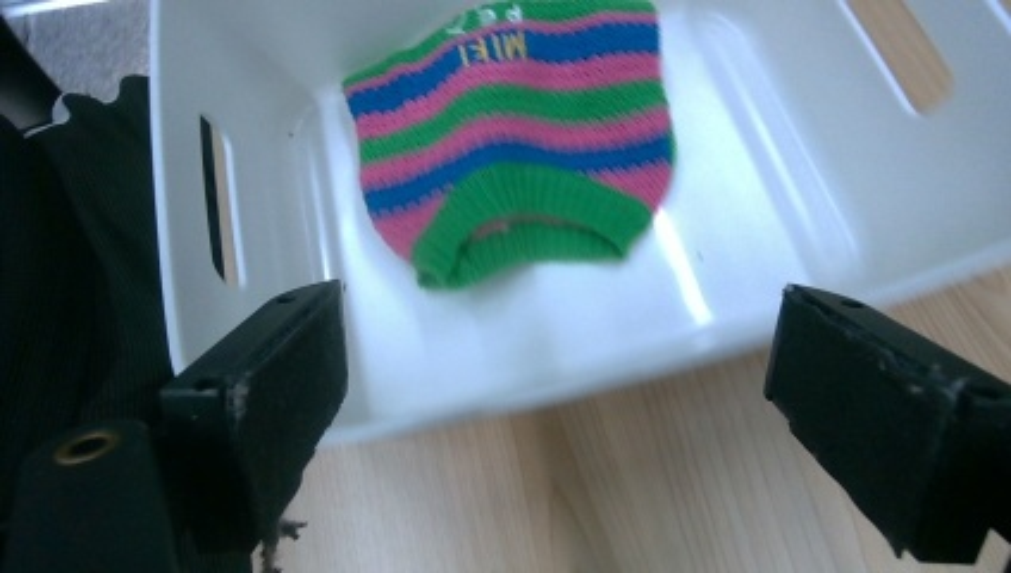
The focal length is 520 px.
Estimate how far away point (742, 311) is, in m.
0.235
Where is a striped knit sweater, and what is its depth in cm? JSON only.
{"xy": [518, 127], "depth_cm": 23.0}
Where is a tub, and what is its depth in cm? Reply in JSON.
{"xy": [764, 180], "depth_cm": 25.5}
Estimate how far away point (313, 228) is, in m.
0.254
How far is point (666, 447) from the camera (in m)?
0.221
